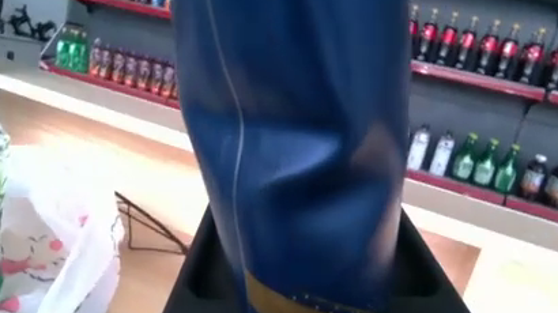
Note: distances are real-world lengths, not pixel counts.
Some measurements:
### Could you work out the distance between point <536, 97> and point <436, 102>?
I'd say 427 millimeters.

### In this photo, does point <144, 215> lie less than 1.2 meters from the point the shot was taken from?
Yes.

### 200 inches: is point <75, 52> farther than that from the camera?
No.

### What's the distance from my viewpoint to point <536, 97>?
It's 1716 millimeters away.

